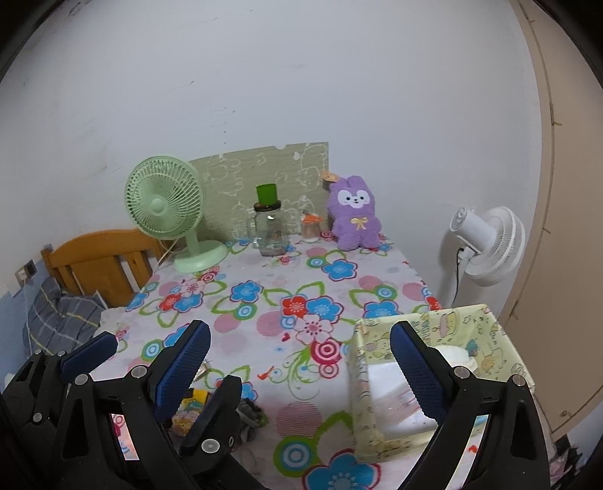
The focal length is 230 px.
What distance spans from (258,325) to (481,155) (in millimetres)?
932

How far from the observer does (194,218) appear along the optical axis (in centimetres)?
50.9

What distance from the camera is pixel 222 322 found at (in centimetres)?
41.2

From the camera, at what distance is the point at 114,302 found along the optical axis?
814mm

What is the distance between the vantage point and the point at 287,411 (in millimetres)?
253

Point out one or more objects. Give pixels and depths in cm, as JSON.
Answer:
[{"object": "fabric box", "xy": [365, 402], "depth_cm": 16.7}]

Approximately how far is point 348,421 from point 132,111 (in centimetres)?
95.4

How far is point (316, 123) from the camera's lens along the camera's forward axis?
1.916 feet

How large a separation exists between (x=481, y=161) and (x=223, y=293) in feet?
3.197

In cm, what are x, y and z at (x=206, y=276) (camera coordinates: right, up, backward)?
(-23.9, -4.7, -56.1)

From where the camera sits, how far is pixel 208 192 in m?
0.668

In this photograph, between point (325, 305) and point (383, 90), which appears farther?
point (383, 90)

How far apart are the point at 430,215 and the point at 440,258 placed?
20.0cm

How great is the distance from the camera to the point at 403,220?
2.412ft

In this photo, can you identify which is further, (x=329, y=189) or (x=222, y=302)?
(x=329, y=189)

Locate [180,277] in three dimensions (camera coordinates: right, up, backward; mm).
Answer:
(-319, -51, -565)

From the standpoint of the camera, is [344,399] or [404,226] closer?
[344,399]

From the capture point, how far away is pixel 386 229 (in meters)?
0.748
